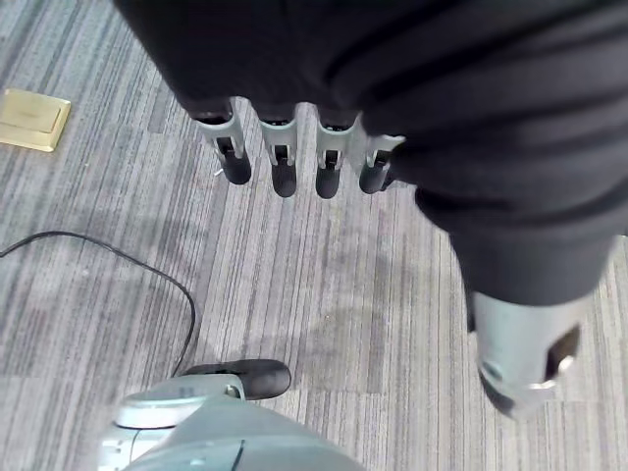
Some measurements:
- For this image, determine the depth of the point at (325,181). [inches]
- around 7.4 in
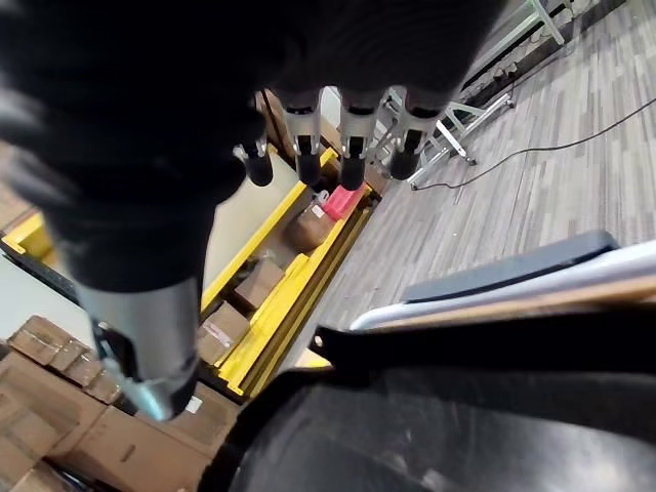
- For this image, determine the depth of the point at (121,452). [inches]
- around 54.6 in
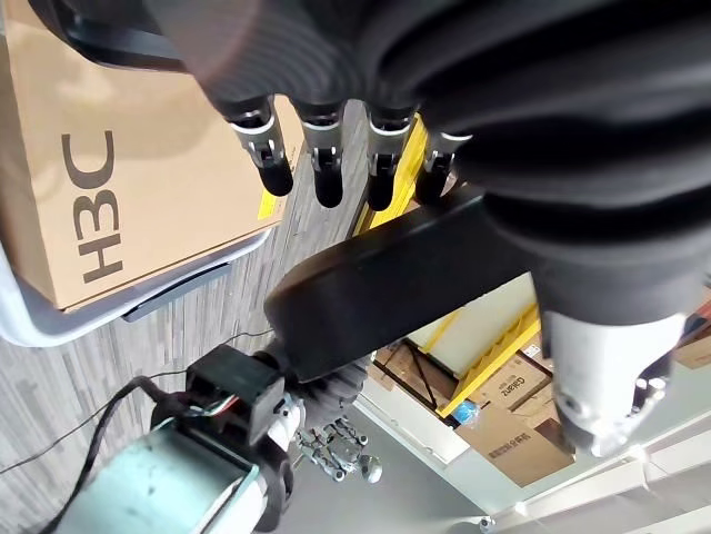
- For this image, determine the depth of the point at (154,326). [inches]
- around 52.0 in
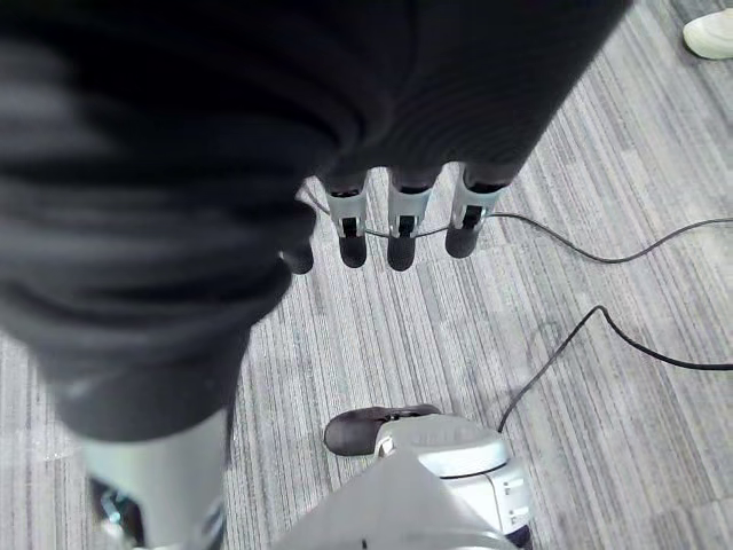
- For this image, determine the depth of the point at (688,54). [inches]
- around 31.4 in
